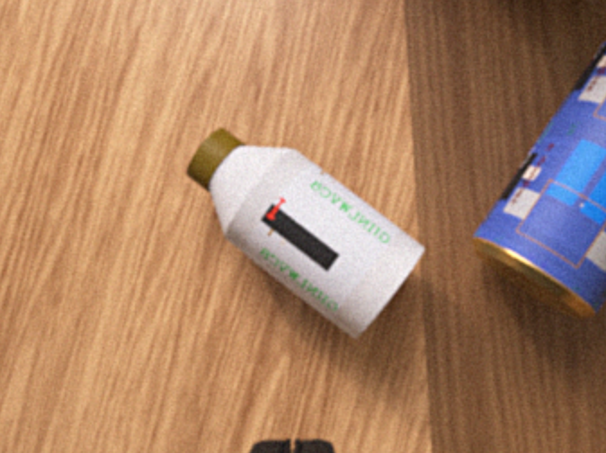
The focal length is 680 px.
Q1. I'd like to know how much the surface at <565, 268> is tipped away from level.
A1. 6°

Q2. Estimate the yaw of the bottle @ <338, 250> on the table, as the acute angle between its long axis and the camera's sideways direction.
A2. 38°

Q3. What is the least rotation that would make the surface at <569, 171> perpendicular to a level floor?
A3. 58°

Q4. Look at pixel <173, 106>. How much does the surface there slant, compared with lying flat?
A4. 0°

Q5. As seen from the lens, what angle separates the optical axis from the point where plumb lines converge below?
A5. 6°

